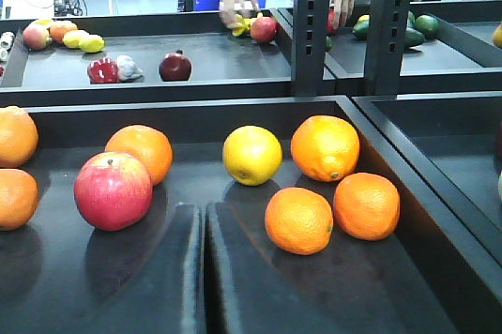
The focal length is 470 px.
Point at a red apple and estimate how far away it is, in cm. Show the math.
Location: (263, 30)
Edge pixels: (263, 16), (263, 42)
Size in the image = 42 − 16 = 26 px
True size ≈ 7.5 cm
Depth = focal length × true size / size in the image = 470 × 7.5 / 26 = 135.6 cm
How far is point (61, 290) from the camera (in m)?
0.491
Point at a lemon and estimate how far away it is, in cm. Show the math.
Location: (252, 154)
Edge pixels: (222, 155), (281, 155)
Size in the image = 281 − 222 = 59 px
True size ≈ 8.2 cm
Depth = focal length × true size / size in the image = 470 × 8.2 / 59 = 65.3 cm
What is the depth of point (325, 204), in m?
0.510
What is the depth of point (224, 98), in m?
0.894
